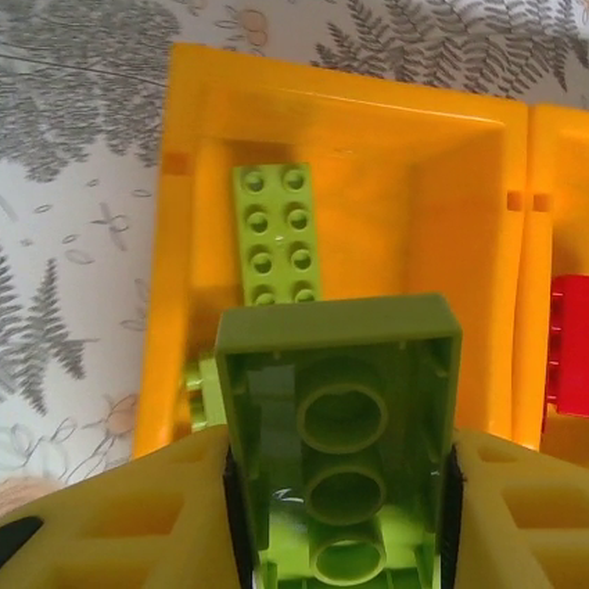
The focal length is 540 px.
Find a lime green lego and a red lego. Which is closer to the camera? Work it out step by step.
Lime green lego: pixel (344, 401), depth: about 8.0 cm
Red lego: pixel (579, 344), depth: about 24.3 cm
Compare the depths: 8.0 < 24.3
Closer to the camera: lime green lego
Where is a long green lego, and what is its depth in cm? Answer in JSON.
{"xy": [275, 236], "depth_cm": 21.6}
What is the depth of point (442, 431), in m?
0.077
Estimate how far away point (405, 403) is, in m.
0.081
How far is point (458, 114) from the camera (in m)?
0.179
